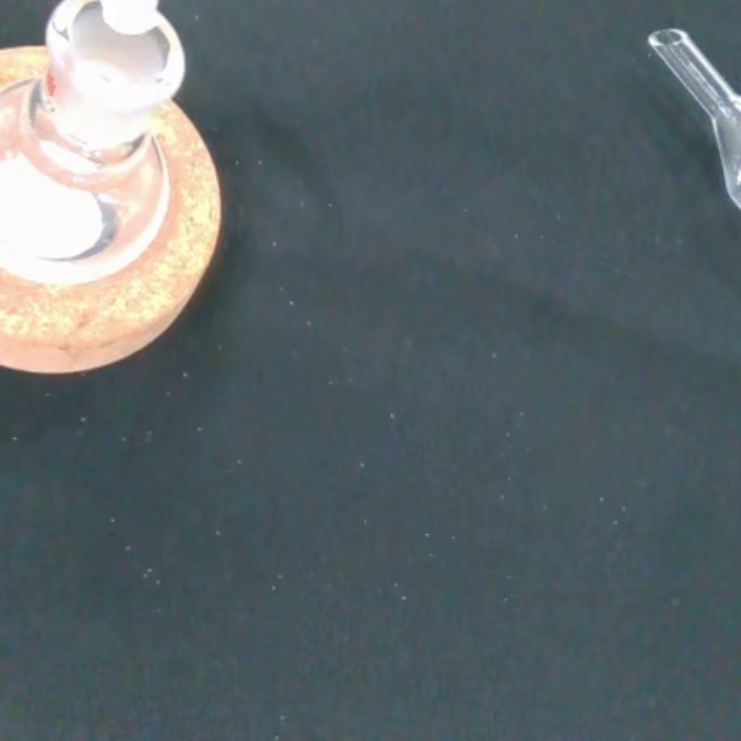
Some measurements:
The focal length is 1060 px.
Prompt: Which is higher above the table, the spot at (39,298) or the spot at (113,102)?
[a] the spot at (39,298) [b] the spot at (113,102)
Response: b

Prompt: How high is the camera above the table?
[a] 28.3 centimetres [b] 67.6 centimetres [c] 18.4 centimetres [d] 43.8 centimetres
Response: a

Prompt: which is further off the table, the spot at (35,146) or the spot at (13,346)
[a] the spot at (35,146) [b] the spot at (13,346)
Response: a

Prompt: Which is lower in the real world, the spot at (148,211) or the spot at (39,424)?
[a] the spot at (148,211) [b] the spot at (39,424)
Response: b

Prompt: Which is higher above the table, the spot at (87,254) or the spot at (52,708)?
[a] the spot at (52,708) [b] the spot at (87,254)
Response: b

